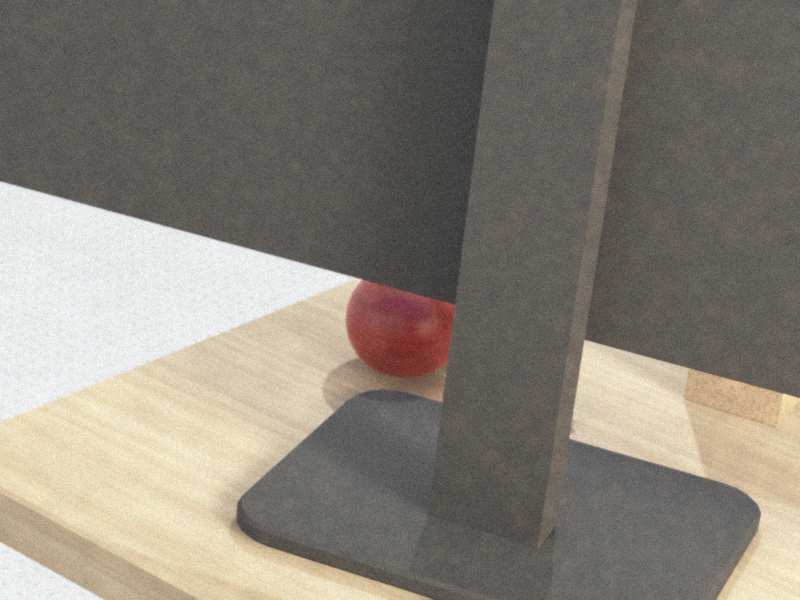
> distance from camera to the spot at pixel x=687, y=541?
1.05 m.
> What's the depth of the spot at pixel x=494, y=307 in this frame?
1.00 m.
> So which is further, the spot at pixel x=642, y=333 or the spot at pixel x=177, y=281?
The spot at pixel x=177, y=281.
